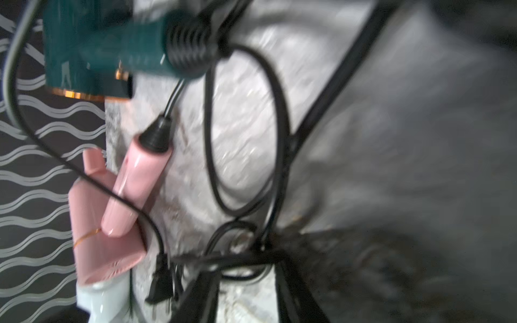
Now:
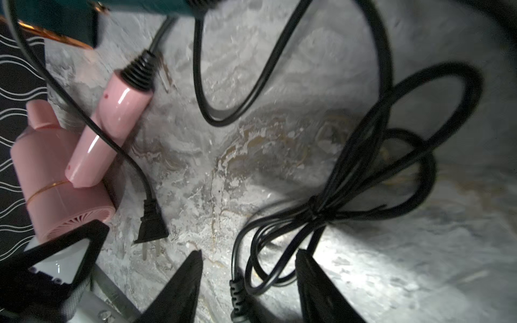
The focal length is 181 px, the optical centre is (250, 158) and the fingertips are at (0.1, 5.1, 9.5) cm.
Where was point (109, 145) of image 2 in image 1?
[129, 207]
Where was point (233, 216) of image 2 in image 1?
[247, 316]
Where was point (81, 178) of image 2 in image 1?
[112, 230]
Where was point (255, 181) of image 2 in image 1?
[271, 286]
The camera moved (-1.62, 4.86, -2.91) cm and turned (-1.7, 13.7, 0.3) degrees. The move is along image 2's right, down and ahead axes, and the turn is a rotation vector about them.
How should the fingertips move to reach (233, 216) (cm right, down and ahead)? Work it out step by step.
Match in image 1: (247, 316)
Lens distortion: small
With the camera's turn undone = (247, 316) rotated by (1.7, -13.7, -0.3) degrees = (204, 312)
Disparity in y = 312 - 216 = 96 px
Pixels from centre = 312 - 158 = 154 px
Depth = (focal length * move down - pixels from centre * move ahead) / disparity = (181 * 4.86 - 154 * (-2.91)) / 96 = (879.66 - (-448.14)) / 96 = 1327.8 / 96 = 13.8 cm
Right of the camera ~ -1.3 cm
Down from the camera ~ 4.2 cm
Offset = (right, down, depth) - fingertips = (-1.3, 4.2, 13.8) - (0.1, 5.1, 9.5) = (-1.4, -0.9, 4.3) cm
Between the fingers? no
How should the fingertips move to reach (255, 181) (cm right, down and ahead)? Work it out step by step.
Match in image 1: (271, 286)
Lens distortion: small
With the camera's turn undone = (271, 286) rotated by (1.7, -13.7, -0.3) degrees = (228, 278)
Disparity in y = 278 - 181 = 97 px
Pixels from centre = 278 - 158 = 120 px
Depth = (focal length * move down - pixels from centre * move ahead) / disparity = (181 * 4.86 - 120 * (-2.91)) / 97 = (879.66 - (-349.2)) / 97 = 1228.86 / 97 = 12.7 cm
Right of the camera = (x - centre x) * depth / focal length = (255 - 250) * 12.7 / 181 = 0.4 cm
Down from the camera = (y - centre y) * depth / focal length = (181 - 158) * 12.7 / 181 = 1.6 cm
Offset = (right, down, depth) - fingertips = (0.4, 1.6, 12.7) - (0.1, 5.1, 9.5) = (0.3, -3.5, 3.2) cm
Between the fingers? no
